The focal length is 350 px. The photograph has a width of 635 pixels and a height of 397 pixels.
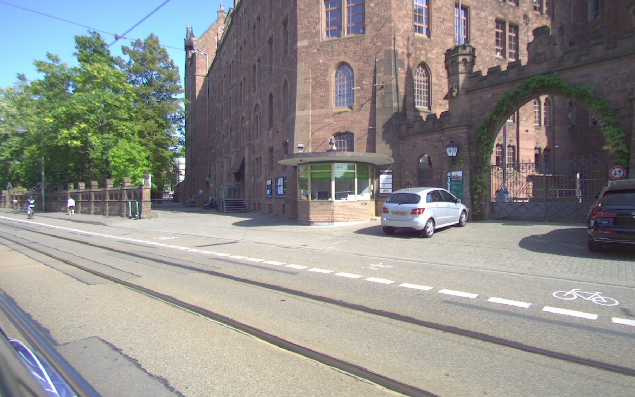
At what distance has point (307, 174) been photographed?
1605 centimetres

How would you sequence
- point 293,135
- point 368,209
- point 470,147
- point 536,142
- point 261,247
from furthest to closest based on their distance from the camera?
point 536,142 > point 293,135 > point 368,209 > point 470,147 > point 261,247

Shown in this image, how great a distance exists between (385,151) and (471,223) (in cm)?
570

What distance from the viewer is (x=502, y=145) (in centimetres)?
1680

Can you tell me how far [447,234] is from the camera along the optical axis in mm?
12090

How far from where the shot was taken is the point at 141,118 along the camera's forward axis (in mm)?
42701

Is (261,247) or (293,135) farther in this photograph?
(293,135)

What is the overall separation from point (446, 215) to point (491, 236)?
5.75ft

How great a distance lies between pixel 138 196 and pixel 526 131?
2691 centimetres

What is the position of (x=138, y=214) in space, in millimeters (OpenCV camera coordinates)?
(-12442, 1095, 24548)

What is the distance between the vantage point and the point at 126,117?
35796 mm

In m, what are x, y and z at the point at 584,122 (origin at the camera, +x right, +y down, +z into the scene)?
(19.42, -5.37, 25.32)

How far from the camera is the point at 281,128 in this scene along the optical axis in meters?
22.5

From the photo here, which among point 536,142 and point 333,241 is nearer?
point 333,241

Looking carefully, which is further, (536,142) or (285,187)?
(536,142)

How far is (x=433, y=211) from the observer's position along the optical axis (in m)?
11.8

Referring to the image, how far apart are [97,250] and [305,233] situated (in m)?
7.13

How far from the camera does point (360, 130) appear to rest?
740 inches

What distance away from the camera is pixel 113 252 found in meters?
10.2

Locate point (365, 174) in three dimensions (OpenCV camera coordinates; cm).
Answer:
(232, -112, 1677)

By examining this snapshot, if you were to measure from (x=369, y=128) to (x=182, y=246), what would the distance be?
1140cm

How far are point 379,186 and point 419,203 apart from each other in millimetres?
6571

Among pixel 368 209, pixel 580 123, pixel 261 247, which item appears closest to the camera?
pixel 261 247
